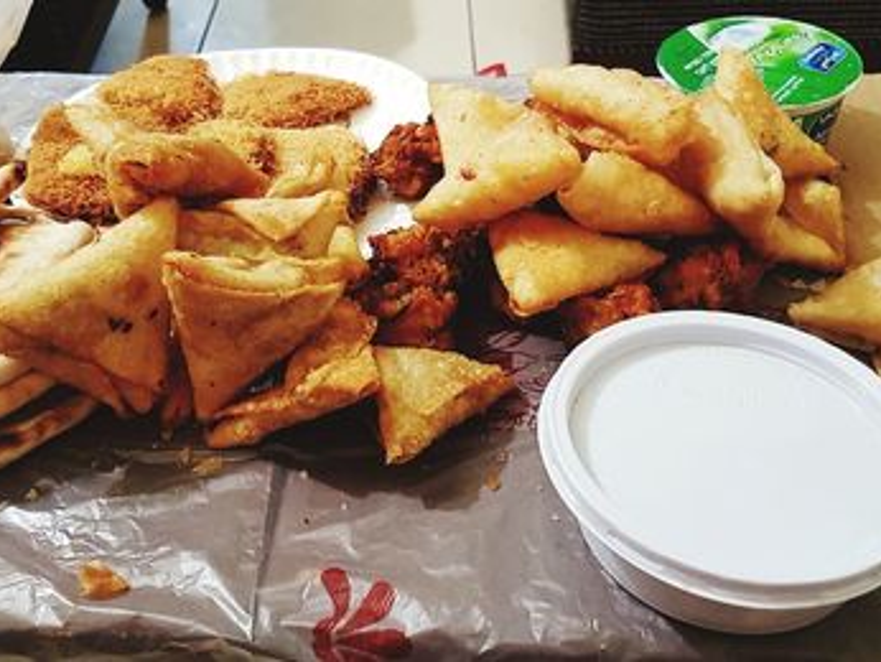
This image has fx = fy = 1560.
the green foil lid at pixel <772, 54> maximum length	8.9 centimetres
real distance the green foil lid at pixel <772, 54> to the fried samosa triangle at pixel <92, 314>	33.5 centimetres
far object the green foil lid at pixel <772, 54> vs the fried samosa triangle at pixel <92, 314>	the green foil lid
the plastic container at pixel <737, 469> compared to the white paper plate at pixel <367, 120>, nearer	the plastic container
